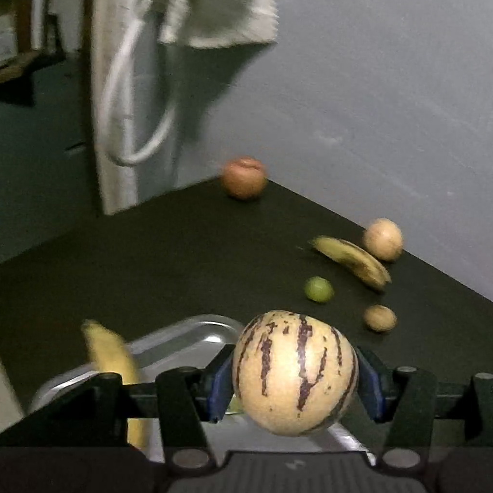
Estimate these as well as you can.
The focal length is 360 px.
Splitting the image down the middle, would the left piece hold more or less of the banana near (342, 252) than the right piece?
a. less
b. more
a. less
If this scene were split into depth-ordered layers for compositing, would the layer for the striped melon sit above the layer for the small tan fruit near (379, 317)?
a. yes
b. no
a. yes
Rotating the image by a full turn, which half holds the banana, right or left?
a. right
b. left
a. right
The arm nudges the striped melon directly toward the small tan fruit near (379, 317). In which image direction does the striped melon move, right or left?
a. right
b. left
a. right
If you ran a tape measure from the lens to each object, which of the striped melon or the small tan fruit near (379, 317) would give the smaller reading?
a. the striped melon
b. the small tan fruit
a. the striped melon
Making a two-panel strip of the striped melon and the small tan fruit near (379, 317) arranged as they are in the photo, which panel goes on the right, the small tan fruit near (379, 317) or the striped melon?
a. the striped melon
b. the small tan fruit
b. the small tan fruit
